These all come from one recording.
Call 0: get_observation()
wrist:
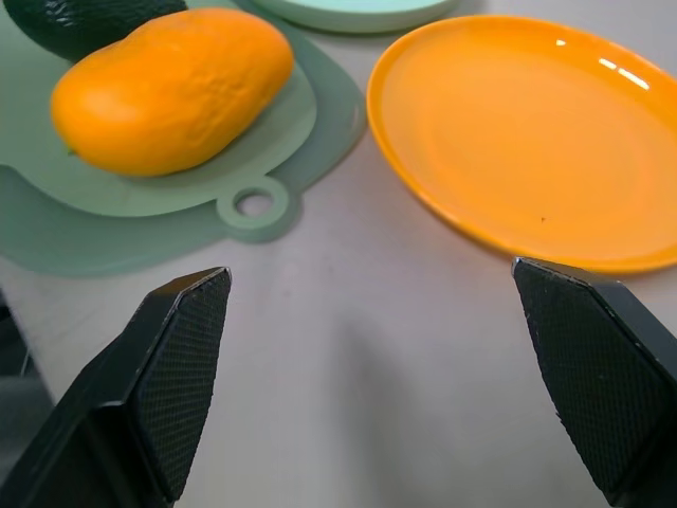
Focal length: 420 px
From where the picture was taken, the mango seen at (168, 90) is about sixteen centimetres away.
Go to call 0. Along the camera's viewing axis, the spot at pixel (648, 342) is six centimetres out.
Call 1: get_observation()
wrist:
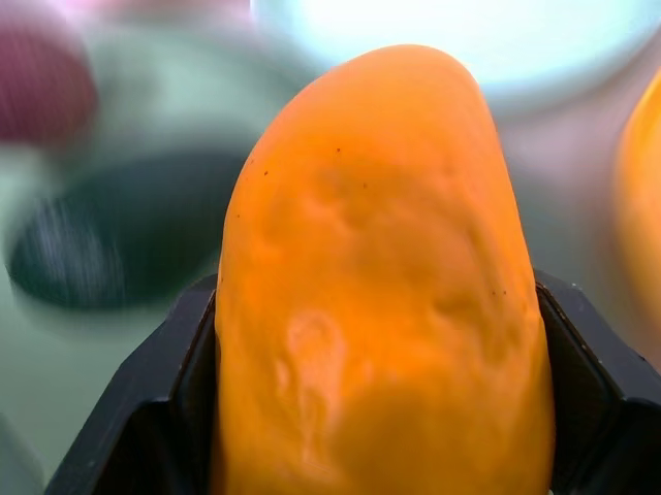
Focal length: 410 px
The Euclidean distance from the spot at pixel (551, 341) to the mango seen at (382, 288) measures three centimetres.
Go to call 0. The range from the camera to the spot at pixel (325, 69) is twenty-five centimetres.
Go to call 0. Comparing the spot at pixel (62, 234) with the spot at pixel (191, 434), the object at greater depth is the spot at pixel (62, 234).
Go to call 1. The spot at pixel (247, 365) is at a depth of six centimetres.
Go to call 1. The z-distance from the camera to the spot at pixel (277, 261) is six centimetres.
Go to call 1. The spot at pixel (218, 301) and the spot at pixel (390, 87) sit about five centimetres from each other.
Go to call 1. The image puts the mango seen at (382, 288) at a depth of six centimetres.
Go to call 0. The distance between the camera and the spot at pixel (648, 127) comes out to twenty-four centimetres.
